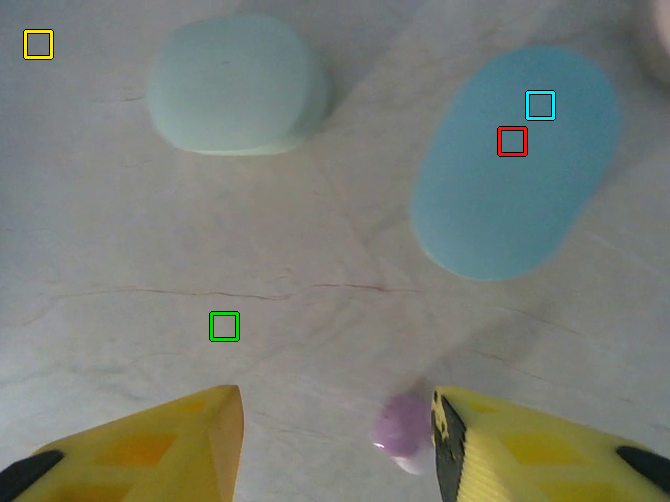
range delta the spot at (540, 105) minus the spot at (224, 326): -7.0 centimetres
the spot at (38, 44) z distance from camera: 18.2 centimetres
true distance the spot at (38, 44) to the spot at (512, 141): 20.4 centimetres
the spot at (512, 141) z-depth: 10.0 centimetres
